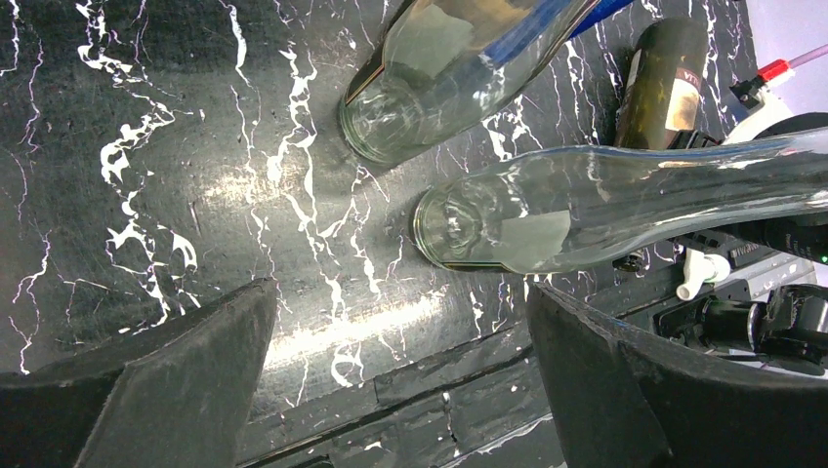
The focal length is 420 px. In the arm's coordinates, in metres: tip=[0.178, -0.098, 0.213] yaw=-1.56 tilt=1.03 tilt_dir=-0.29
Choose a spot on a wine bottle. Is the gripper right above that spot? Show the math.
Wine bottle: at (659, 106)
Going straight down, the gripper lands at: (289, 278)
Gap right in the picture: about 0.369 m
Gap up in the picture: about 0.182 m
Picture right, in the arm's axes = (cos(yaw), sin(yaw)) = (cos(-1.56), sin(-1.56)) = (0.011, -1.000)
Picture up, in the arm's axes = (-sin(yaw), cos(yaw)) = (1.000, 0.011)
Move = gap right * picture right + gap up * picture up = 0.369 * (0.011, -1.000) + 0.182 * (1.000, 0.011) = (0.186, -0.367) m
New position = tip + move = (0.178, -0.098) + (0.186, -0.367) = (0.364, -0.465) m
Length of the move = sqrt(0.186^2 + (-0.367)^2) = 0.411 m
Lined up (within 0.02 m)? 0.411 >= 0.02, so no
